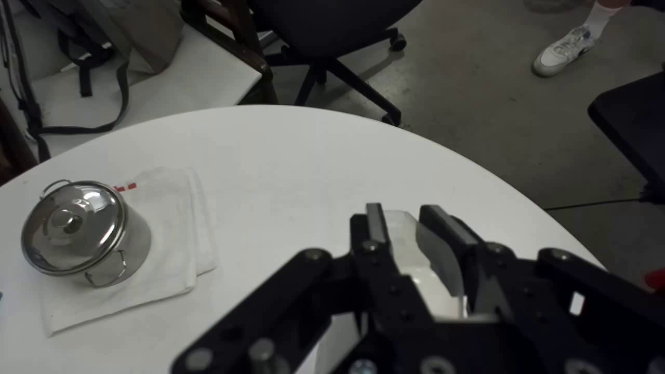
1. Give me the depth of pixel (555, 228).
About 44.4 centimeters.
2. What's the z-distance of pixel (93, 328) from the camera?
40.7 centimeters, roughly.
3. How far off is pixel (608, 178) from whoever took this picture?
It's about 135.6 centimeters away.
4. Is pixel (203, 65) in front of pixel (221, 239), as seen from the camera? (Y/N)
N
